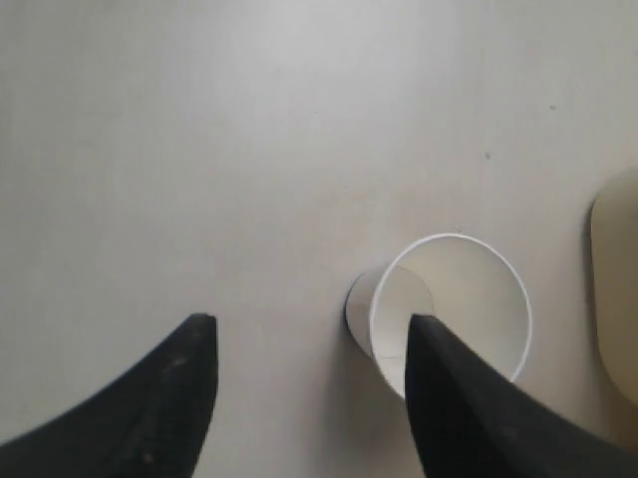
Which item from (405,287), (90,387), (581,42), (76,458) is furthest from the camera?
(581,42)

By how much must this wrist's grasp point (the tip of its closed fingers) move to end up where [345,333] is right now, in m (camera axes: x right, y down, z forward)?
(0.017, 0.034, 0.162)

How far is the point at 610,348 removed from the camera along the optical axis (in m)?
0.294

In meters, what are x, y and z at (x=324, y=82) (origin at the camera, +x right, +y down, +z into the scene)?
(0.004, -0.086, 0.309)

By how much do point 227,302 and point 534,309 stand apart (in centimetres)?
18.6

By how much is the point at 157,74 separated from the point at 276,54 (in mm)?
73

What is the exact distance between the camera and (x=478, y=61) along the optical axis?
0.329 metres

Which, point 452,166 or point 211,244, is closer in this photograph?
point 211,244

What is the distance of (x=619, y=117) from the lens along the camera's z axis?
0.339 metres

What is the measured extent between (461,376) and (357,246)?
0.673 feet

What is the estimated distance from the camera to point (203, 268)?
0.276 metres

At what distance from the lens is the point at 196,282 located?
0.274 metres

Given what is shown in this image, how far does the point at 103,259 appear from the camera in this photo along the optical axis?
26.8 cm

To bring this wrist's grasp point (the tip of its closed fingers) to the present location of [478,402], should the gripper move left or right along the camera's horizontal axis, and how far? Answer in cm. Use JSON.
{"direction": "right", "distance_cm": 2.6}

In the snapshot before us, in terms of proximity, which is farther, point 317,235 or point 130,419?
point 317,235

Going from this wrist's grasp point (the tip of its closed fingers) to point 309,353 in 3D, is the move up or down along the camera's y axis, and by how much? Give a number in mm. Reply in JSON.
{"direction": "down", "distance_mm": 44}

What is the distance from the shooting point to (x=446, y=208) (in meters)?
0.306

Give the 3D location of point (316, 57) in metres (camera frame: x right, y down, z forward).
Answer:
(-0.001, -0.102, 0.311)

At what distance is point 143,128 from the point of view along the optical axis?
28.5 centimetres

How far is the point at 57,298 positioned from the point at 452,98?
0.262m

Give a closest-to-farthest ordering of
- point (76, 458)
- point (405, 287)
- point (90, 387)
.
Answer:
point (76, 458), point (90, 387), point (405, 287)

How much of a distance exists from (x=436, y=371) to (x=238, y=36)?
26.2cm

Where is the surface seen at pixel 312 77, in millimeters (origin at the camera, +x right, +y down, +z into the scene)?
(-3, -89, 308)

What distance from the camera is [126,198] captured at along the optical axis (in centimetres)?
27.6

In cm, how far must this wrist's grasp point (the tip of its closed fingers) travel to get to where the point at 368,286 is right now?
15.6

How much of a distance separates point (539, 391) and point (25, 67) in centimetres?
35.3
